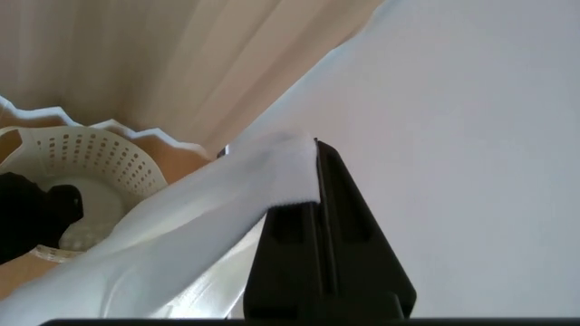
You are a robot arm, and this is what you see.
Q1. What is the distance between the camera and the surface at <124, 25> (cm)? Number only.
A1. 82.8

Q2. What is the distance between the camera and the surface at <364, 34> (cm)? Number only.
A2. 91.5

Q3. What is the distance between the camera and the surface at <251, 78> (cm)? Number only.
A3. 108.6

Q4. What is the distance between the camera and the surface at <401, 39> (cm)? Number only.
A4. 81.2

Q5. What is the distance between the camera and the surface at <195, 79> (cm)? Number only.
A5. 106.5

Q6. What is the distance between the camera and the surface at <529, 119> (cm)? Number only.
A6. 56.9

